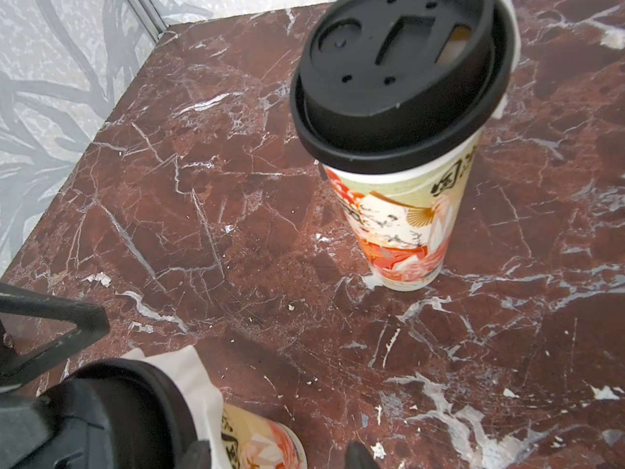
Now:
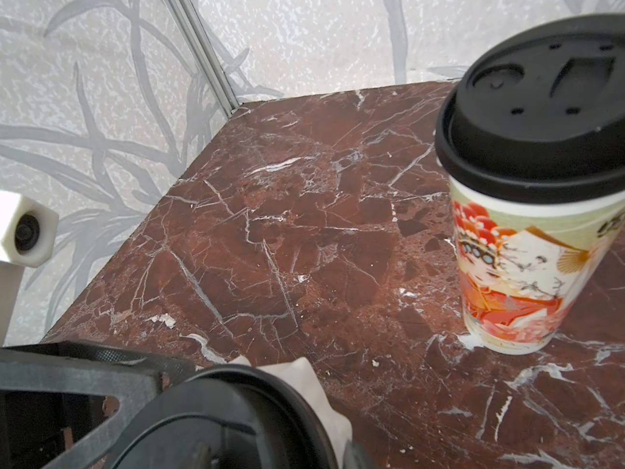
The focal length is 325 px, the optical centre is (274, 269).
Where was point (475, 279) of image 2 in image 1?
[356, 231]
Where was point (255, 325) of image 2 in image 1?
[186, 278]
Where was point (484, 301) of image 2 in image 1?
[368, 250]
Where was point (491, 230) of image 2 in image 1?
[347, 193]
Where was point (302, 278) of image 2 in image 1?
[228, 228]
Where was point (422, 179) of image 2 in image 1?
hidden
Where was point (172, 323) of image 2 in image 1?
[107, 281]
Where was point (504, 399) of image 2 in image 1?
[394, 331]
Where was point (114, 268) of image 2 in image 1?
[46, 228]
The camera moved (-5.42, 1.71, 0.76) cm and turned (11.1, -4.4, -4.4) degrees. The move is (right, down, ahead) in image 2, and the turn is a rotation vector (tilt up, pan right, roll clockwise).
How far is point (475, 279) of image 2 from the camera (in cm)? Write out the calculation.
In image 1: (356, 231)
Lens distortion: small
Without the rotation = (356, 231) rotated by (-11.1, 4.4, 4.4) degrees = (383, 302)
Parallax in x = 383 − 475 = -92 px
Pixels from centre = 383 − 274 = 109 px
Depth = (focal length × move right − pixels from centre × move ahead) ÷ parallax = (325 × (-5.42) − 109 × 0.76) ÷ (-92) = (-1761.5 − 82.84) ÷ (-92) = -1844.34 ÷ (-92) = 20.0 cm
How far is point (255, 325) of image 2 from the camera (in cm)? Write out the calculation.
In image 1: (186, 278)
Lens distortion: small
Without the rotation = (186, 278) rotated by (-11.1, 4.4, 4.4) degrees = (208, 335)
Parallax in x = 208 − 255 = -47 px
Pixels from centre = 208 − 274 = -66 px
Depth = (focal length × move right − pixels from centre × move ahead) ÷ parallax = (325 × (-5.42) − (-66) × 0.76) ÷ (-47) = (-1761.5 − (-50.16)) ÷ (-47) = -1711.34 ÷ (-47) = 36.4 cm
